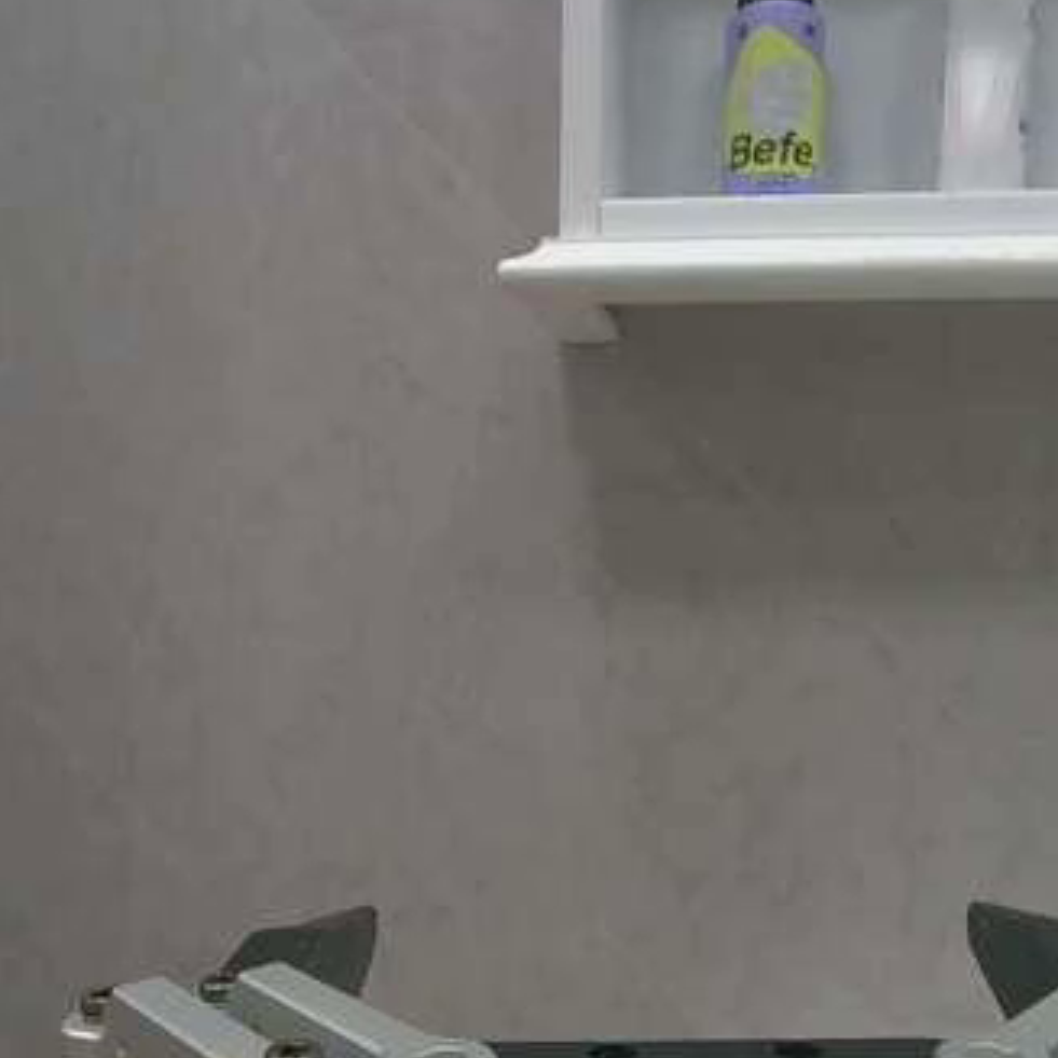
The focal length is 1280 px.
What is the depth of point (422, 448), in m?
0.648
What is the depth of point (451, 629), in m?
0.651
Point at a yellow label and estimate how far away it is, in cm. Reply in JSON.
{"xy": [774, 118], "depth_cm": 54.7}
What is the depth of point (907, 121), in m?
0.609
